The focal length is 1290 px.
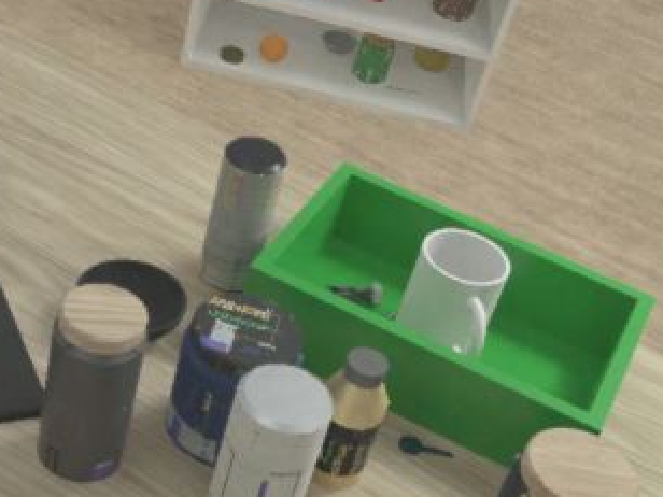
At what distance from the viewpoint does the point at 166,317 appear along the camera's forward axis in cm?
106.7

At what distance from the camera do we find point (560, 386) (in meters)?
1.132

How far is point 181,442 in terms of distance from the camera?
95.1 cm

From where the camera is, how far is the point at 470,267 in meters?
1.131

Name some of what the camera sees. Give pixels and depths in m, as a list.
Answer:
- bottle (351,420): 0.928 m
- jar (222,364): 0.898 m
- mug (450,297): 1.067 m

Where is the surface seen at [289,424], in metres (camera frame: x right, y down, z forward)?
(-0.027, 0.115, 0.839)

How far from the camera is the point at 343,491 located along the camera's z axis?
0.972m

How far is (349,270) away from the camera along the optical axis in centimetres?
119.3

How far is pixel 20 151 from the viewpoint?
4.009 ft

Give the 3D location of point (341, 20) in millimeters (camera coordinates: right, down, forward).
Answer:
(17, -455, 2612)

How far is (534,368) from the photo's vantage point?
1.142 m
